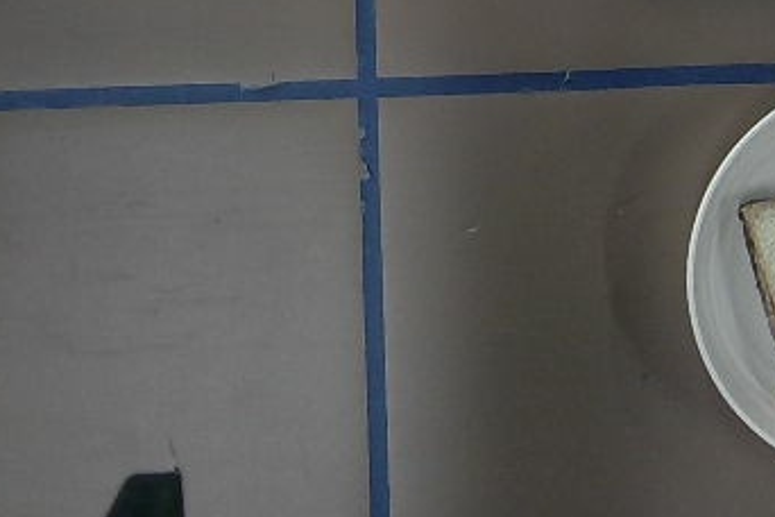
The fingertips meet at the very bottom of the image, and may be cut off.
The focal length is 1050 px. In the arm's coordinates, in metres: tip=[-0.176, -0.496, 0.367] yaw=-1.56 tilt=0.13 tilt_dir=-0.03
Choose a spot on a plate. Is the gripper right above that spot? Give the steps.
Plate: pixel (748, 357)
Where the gripper would land: (442, 247)
Offset right in the image: about 0.151 m
Offset up in the image: about -0.057 m
Image right, in the arm's axes = (cos(yaw), sin(yaw)) = (cos(-1.56), sin(-1.56)) = (0.011, -1.000)
Image up, in the arm's axes = (-sin(yaw), cos(yaw)) = (1.000, 0.011)
Move = offset right * image right + offset up * image up = 0.151 * (0.011, -1.000) + (-0.057) * (1.000, 0.011) = (-0.055, -0.152) m
Goal = tip + move = (-0.176, -0.496) + (-0.055, -0.152) = (-0.231, -0.648) m
Distance to move = sqrt((-0.055)^2 + (-0.152)^2) = 0.162 m
Lined up (within 0.02 m)? 0.162 >= 0.02, so no
